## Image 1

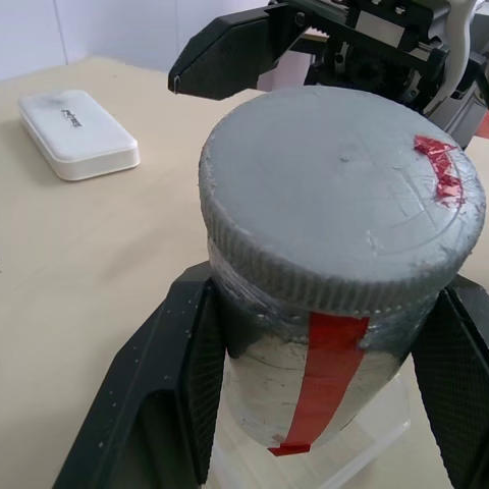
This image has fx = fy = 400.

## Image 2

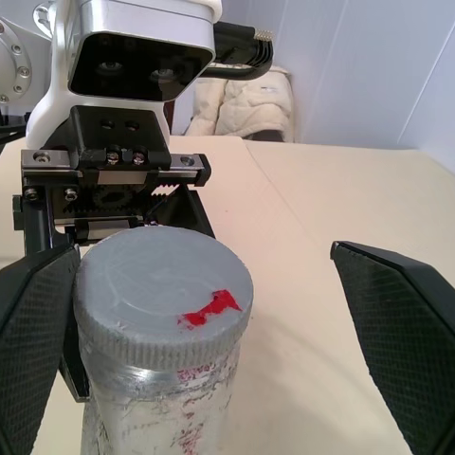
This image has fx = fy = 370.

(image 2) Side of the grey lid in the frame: left.
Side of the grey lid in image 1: right.
